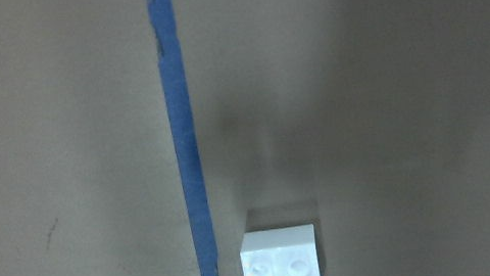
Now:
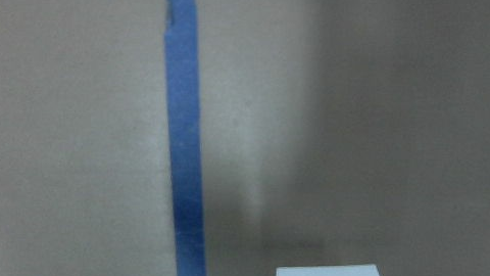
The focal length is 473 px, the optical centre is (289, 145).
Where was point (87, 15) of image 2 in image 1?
[100, 56]
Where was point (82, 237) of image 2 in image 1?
[119, 220]
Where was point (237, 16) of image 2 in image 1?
[210, 43]
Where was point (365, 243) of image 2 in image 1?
[332, 202]
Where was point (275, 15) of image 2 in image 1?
[238, 38]
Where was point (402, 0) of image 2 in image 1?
[333, 14]
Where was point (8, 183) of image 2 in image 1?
[61, 186]
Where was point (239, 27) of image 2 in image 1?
[212, 50]
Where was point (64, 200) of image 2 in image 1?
[103, 194]
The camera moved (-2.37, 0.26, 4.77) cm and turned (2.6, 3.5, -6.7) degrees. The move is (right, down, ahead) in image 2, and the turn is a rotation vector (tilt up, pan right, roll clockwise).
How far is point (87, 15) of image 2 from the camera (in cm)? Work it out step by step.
Same point in image 1: (100, 56)
Lens distortion: small
With the camera's turn undone = (100, 56) rotated by (-2.6, -3.5, 6.7) degrees = (78, 53)
Shift in y = 53 - 15 = 38 px
Pixels from centre = 53 - 145 = -92 px
Depth = (focal length * move down - pixels from centre * move ahead) / shift = (473 * 0.26 - (-92) * 4.77) / 38 = (122.98 - (-438.84)) / 38 = 561.82 / 38 = 14.8 cm
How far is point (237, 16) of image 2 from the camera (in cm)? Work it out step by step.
Same point in image 1: (210, 43)
Lens distortion: small
With the camera's turn undone = (210, 43) rotated by (-2.6, -3.5, 6.7) degrees = (192, 54)
Shift in x = 192 - 237 = -45 px
Pixels from centre = 192 - 289 = -97 px
Depth = (focal length * move right - pixels from centre * move ahead) / shift = (473 * (-2.37) - (-97) * 4.77) / (-45) = (-1121.01 - (-462.69)) / (-45) = -658.32 / (-45) = 14.6 cm
